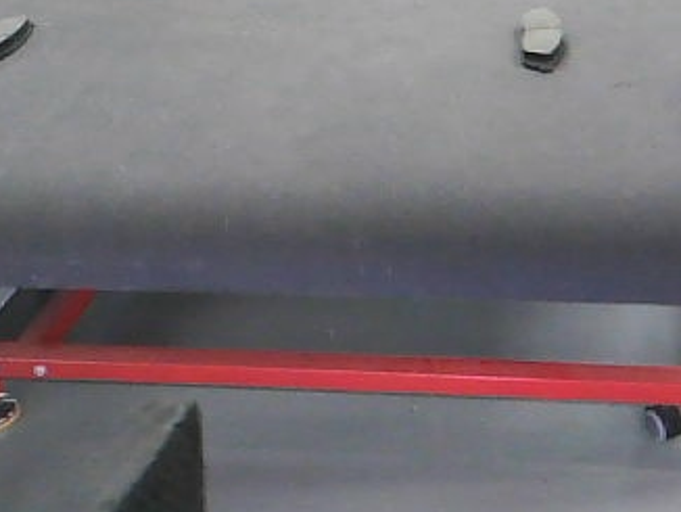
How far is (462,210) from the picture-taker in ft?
2.148

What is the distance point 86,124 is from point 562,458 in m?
0.859

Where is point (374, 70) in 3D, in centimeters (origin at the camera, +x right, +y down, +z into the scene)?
(2.8, -15.2, 83.5)

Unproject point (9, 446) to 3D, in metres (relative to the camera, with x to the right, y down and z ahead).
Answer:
(-0.467, 0.270, 1.546)

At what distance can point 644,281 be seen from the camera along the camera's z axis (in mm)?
627

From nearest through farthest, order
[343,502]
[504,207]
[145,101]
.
[504,207] < [145,101] < [343,502]

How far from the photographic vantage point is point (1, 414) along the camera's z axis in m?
1.588

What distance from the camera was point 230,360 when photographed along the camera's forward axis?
4.623 feet

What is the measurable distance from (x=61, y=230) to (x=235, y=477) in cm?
79.1

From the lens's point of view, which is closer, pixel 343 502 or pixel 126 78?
pixel 126 78

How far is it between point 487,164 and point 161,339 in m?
1.108

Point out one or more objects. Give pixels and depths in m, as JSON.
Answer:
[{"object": "conveyor", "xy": [408, 147], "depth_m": 0.717}]

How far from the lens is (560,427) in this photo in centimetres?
144.1

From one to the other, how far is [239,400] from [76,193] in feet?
2.857

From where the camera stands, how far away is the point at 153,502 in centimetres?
10.4

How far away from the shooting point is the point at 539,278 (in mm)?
643

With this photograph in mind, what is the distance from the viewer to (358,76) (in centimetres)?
82.7

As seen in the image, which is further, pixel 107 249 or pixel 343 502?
pixel 343 502
